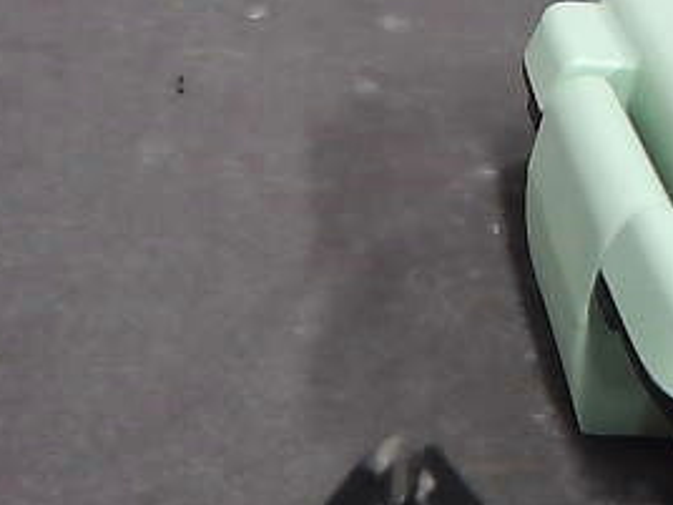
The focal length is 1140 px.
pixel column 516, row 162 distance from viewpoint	43 centimetres
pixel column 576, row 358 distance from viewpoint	30 centimetres
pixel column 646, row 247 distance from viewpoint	25 centimetres
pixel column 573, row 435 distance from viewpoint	31 centimetres
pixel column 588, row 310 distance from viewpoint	28 centimetres
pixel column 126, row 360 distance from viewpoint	32 centimetres
